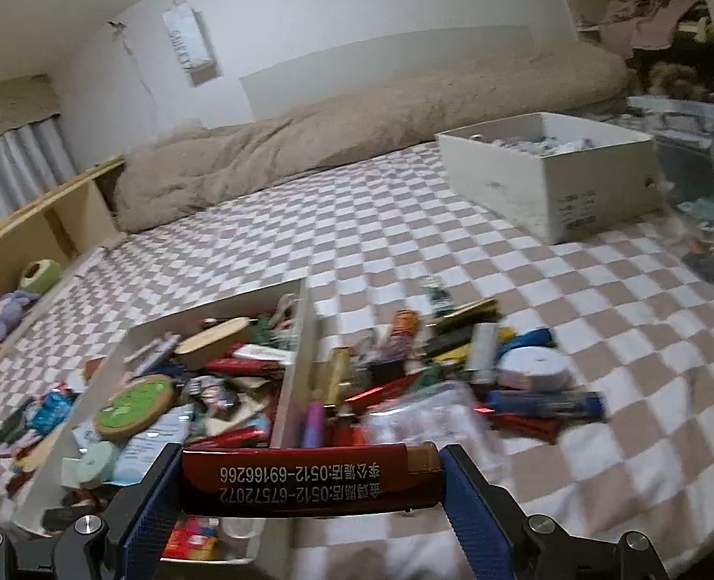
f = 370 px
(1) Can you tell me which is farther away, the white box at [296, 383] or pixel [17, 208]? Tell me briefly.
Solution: Pixel [17, 208], by depth.
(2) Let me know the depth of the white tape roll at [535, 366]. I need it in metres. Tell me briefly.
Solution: It's roughly 0.240 m from the lens.
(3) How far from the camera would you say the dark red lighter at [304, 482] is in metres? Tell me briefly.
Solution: Estimated at 0.090 m.
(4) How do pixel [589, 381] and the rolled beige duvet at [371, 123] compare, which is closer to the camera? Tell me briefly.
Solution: It looks like pixel [589, 381] is nearer.
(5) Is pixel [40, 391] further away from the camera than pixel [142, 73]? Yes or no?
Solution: No
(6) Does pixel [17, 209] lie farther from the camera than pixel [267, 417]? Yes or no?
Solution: Yes
